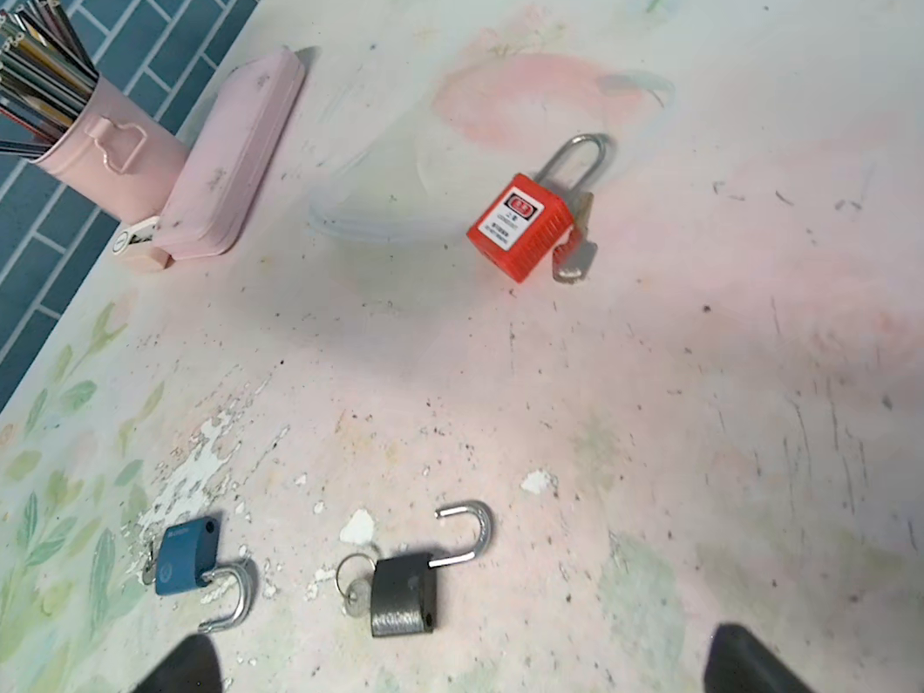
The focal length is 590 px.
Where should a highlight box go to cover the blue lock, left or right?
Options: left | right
left
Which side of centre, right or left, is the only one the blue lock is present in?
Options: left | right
left
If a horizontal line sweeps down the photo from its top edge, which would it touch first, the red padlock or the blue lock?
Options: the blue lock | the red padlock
the red padlock
